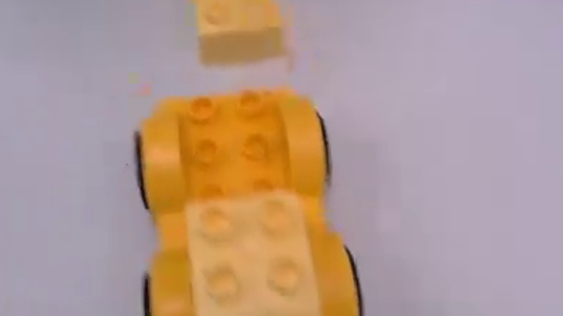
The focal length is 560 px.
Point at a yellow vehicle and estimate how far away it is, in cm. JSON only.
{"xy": [253, 299], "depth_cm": 14.3}
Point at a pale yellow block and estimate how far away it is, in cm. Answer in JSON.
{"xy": [250, 252], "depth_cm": 14.9}
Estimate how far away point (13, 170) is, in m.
0.200
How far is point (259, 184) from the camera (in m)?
0.174
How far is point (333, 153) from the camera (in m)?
0.207
